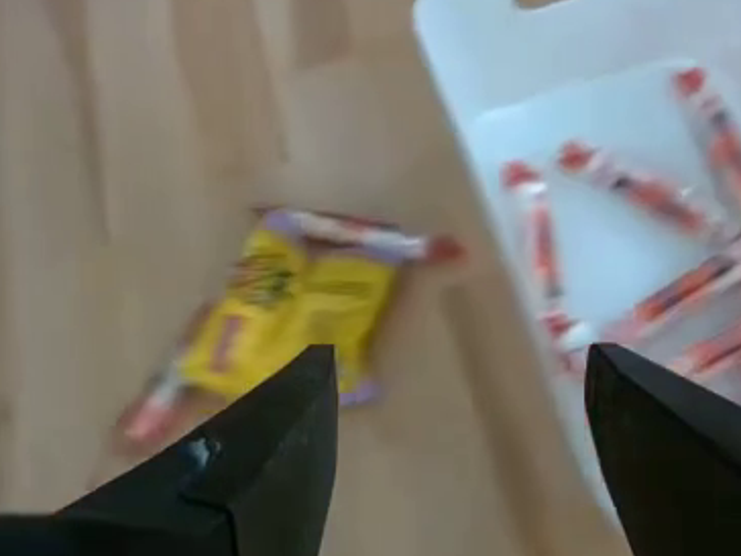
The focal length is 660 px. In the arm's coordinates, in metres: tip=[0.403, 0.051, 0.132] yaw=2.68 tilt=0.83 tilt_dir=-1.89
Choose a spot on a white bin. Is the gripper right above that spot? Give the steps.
White bin: pixel (550, 74)
Where the gripper would land: (508, 489)
Error right in the image ≈ 0.028 m
Error up in the image ≈ 0.164 m
Image right, in the arm's axes = (cos(yaw), sin(yaw)) = (cos(2.68), sin(2.68)) = (-0.895, 0.445)
Image up, in the arm's axes = (-sin(yaw), cos(yaw)) = (-0.445, -0.895)
Move = error right × image right + error up × image up = 0.028 × (-0.895, 0.445) + 0.164 × (-0.445, -0.895) = (-0.098, -0.134) m
New position = tip + move = (0.403, 0.051) + (-0.098, -0.134) = (0.305, -0.083) m
Distance to move = √((-0.098)² + (-0.134)²) = 0.166 m
Lined up (within 0.02 m)? 0.166 ≥ 0.02, so no
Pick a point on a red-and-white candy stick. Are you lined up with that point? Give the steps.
Red-and-white candy stick: pixel (587, 161)
Where the gripper would land: (508, 489)
Error right in the image ≈ 0.039 m
Error up in the image ≈ 0.123 m
Image right, in the arm's axes = (cos(yaw), sin(yaw)) = (cos(2.68), sin(2.68)) = (-0.895, 0.445)
Image up, in the arm's axes = (-sin(yaw), cos(yaw)) = (-0.445, -0.895)
Move = error right × image right + error up × image up = 0.039 × (-0.895, 0.445) + 0.123 × (-0.445, -0.895) = (-0.090, -0.093) m
New position = tip + move = (0.403, 0.051) + (-0.090, -0.093) = (0.313, -0.042) m
Distance to move = √((-0.090)² + (-0.093)²) = 0.129 m
Lined up (within 0.02 m)? 0.129 ≥ 0.02, so no
